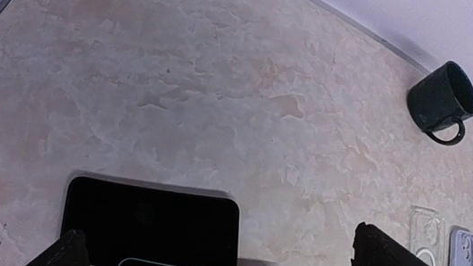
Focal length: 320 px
(1) Suppose you drive the end effector forward by 60 centimeters. Would you still come up short of the mug? Return JSON.
Solution: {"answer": false}
(2) Would the gripper still be short of the phone seen at (128, 221) after advancing 8 centimeters in the direction it points? Return JSON.
Solution: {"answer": true}
(3) To center the gripper on the phone seen at (128, 221), go left or right? Return JSON.
Solution: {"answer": "left"}
